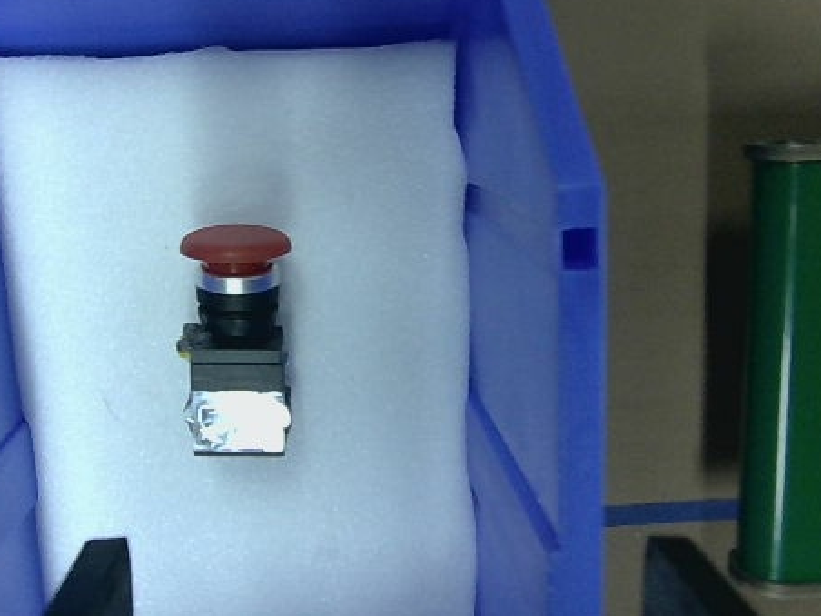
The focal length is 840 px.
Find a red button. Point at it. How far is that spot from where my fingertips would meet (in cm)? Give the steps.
Where the fingertips would meet: pixel (395, 554), depth ~ 16.0 cm
Red button: pixel (235, 249), depth ~ 27.5 cm
Forward = object depth - fingertip depth = 27.5 - 16.0 = 11.5 cm
Right of the fingertips ~ -4.3 cm
Down from the fingertips ~ -5.8 cm
Total distance = sqrt(forward**2 + right**2 + down**2) = sqrt(11.5**2 + (-4.3)**2 + (-5.8)**2) = 13.6 cm
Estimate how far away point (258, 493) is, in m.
0.327
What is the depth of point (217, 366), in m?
0.286
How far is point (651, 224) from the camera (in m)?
0.343
